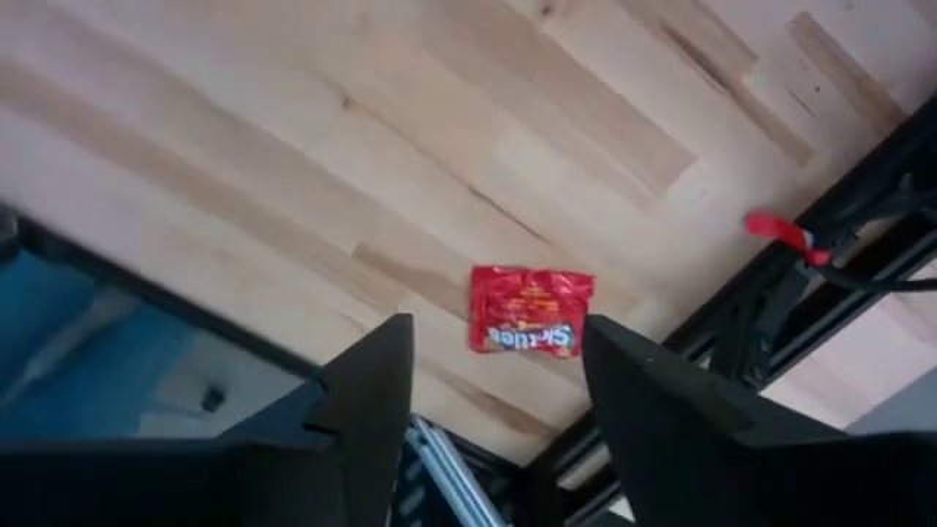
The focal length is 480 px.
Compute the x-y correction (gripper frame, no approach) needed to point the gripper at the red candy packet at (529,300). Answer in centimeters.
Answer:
3.2 centimeters to the right / 8.2 centimeters down.
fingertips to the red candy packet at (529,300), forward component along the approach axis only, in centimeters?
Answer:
19.6 centimeters.
